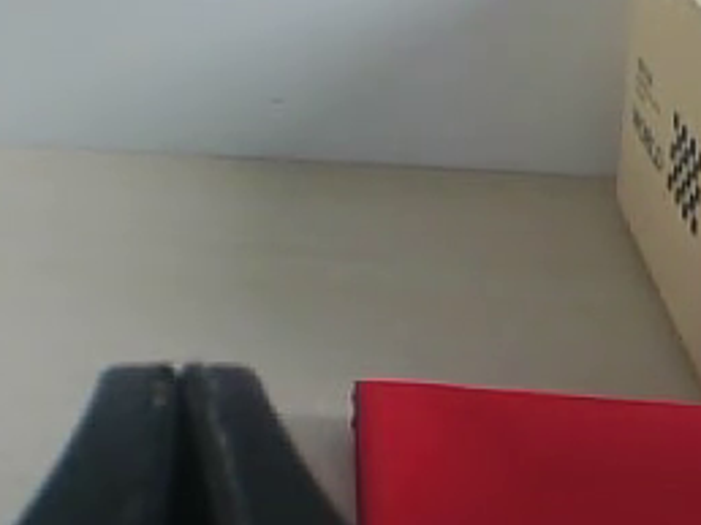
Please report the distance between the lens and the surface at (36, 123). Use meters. 0.665 m
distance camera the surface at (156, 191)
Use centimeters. 64.0 cm
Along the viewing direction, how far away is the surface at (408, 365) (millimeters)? 525 mm
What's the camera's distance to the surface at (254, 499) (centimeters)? 9.3 cm
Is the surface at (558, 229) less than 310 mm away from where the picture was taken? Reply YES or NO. NO
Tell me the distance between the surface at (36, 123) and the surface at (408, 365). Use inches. 10.0 in
